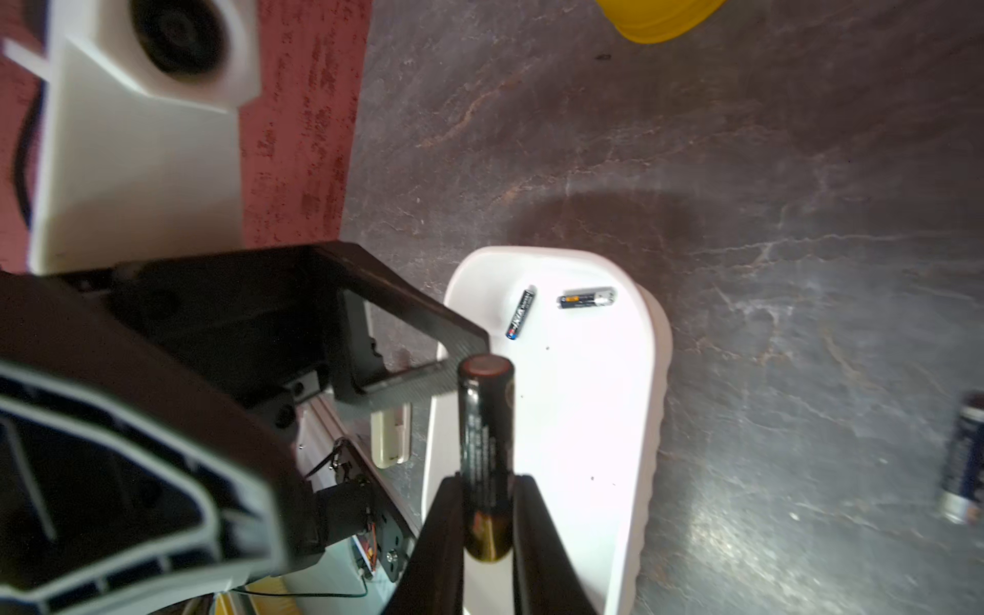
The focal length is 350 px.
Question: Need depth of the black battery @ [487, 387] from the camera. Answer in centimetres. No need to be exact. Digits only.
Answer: 8

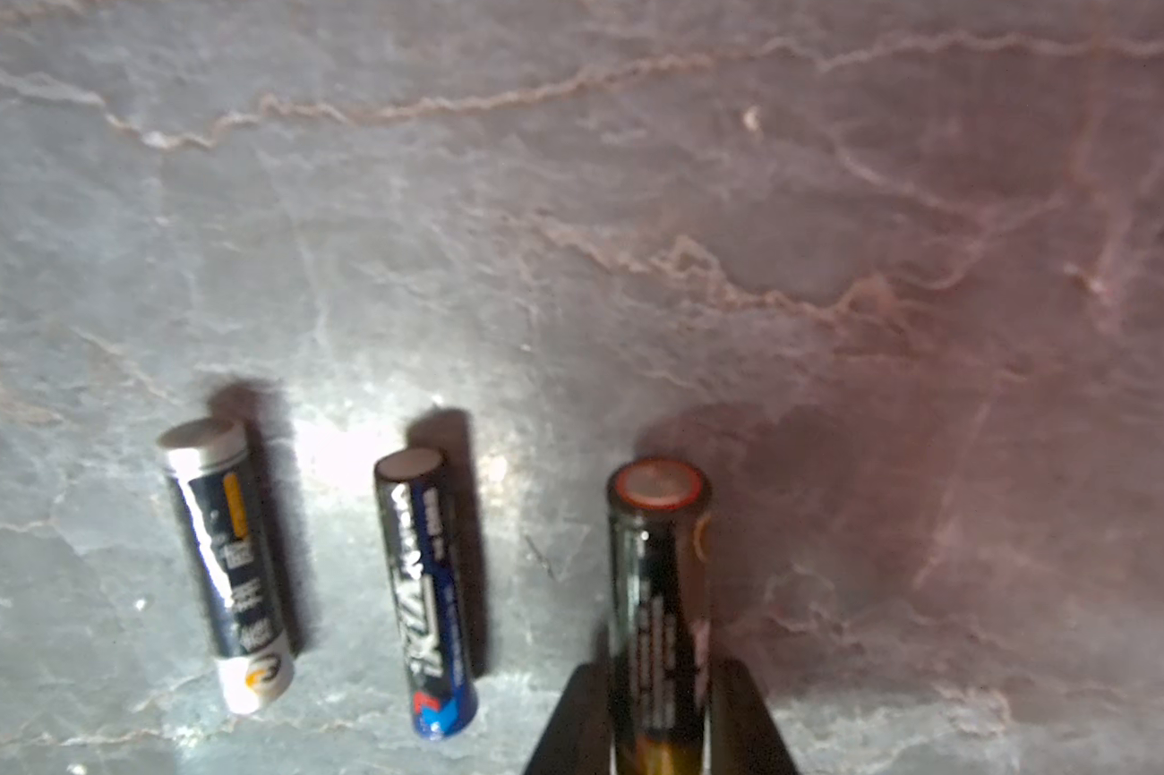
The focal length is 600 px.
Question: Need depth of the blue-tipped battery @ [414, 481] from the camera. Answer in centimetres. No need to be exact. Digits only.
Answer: 8

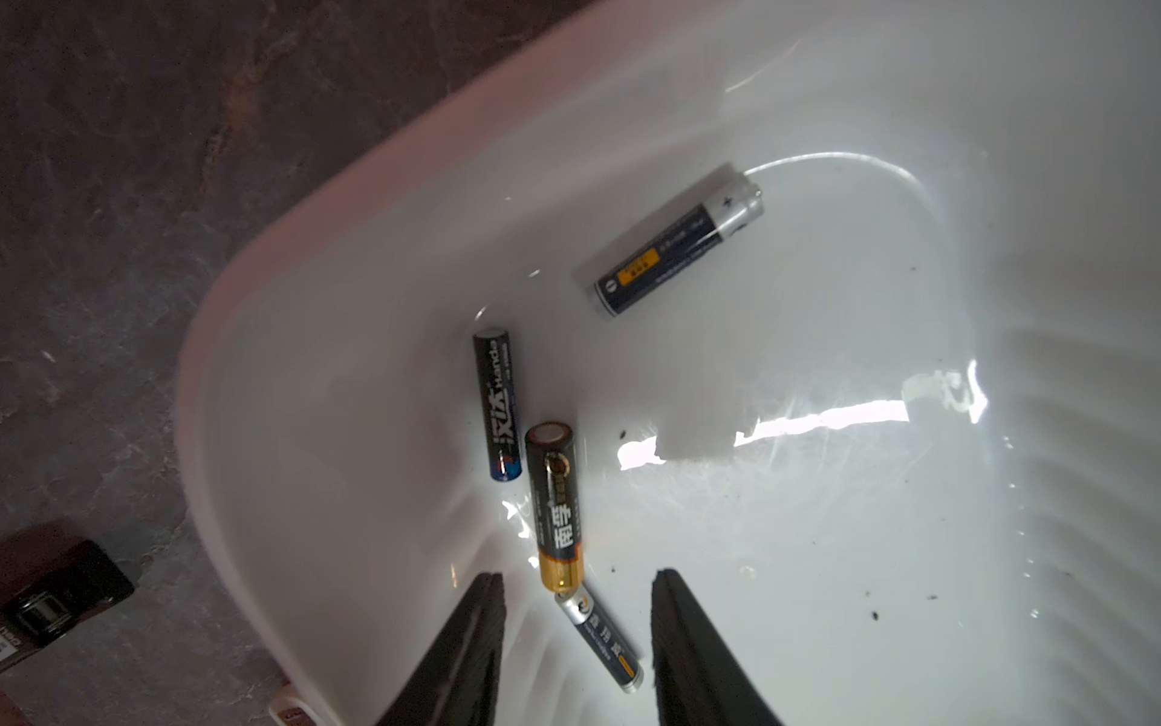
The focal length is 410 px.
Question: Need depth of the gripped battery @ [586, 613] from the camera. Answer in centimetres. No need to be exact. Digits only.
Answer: 13

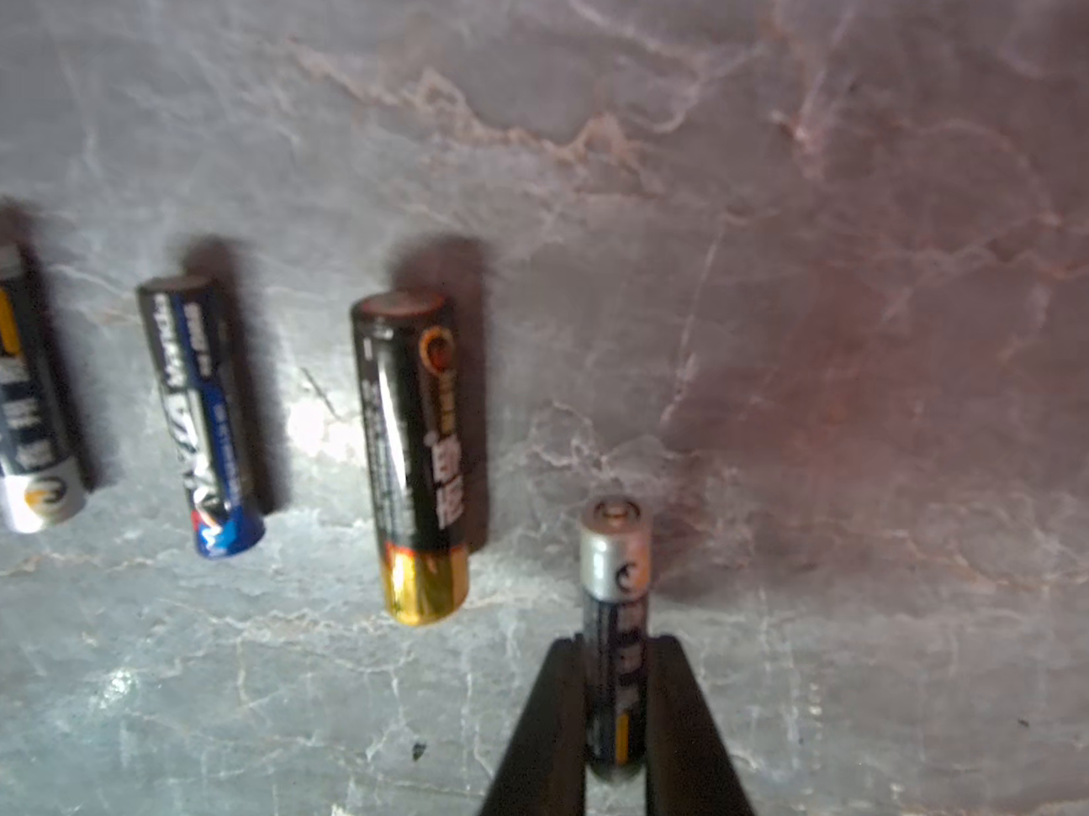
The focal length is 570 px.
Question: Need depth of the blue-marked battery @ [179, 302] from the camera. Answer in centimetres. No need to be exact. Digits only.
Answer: 8

